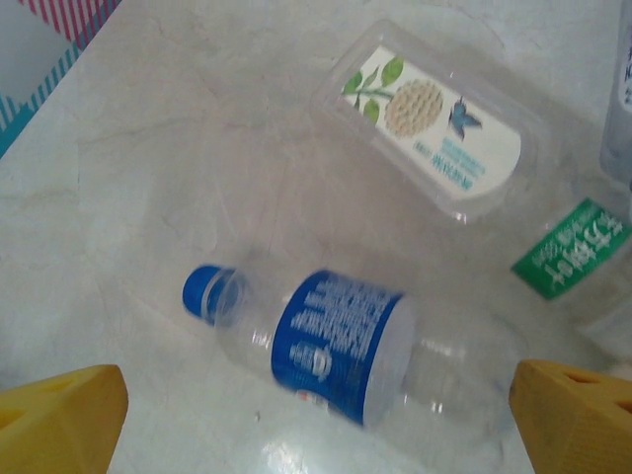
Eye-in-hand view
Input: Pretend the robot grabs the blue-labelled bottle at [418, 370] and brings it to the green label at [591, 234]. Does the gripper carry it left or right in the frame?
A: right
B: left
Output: A
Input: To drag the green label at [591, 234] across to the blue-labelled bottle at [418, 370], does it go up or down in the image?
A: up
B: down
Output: B
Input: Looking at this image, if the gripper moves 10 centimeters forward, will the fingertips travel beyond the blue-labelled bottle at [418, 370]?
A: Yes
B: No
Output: A
